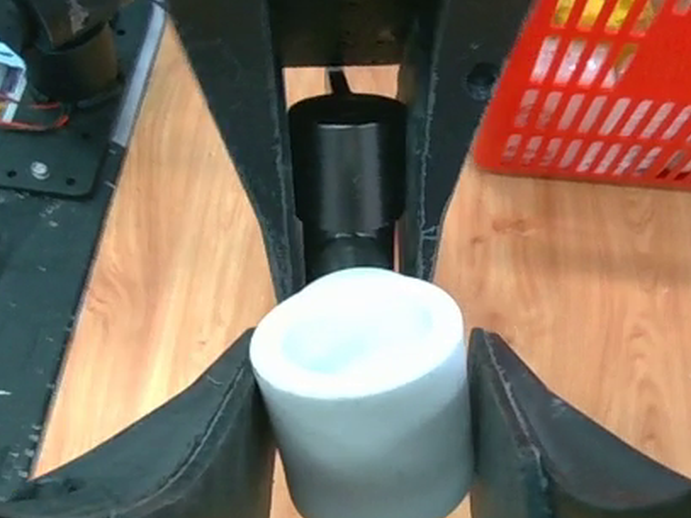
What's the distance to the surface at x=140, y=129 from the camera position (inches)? The camera is 21.3 inches from the surface at x=140, y=129.
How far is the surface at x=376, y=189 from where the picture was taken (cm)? Estimated at 18.1 centimetres.
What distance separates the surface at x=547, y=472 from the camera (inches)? 3.1 inches, roughly.
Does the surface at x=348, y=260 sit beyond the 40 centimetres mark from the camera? No.
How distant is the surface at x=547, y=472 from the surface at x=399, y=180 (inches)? About 4.5 inches apart.
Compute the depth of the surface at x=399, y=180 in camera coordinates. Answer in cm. 18.4 centimetres or so.
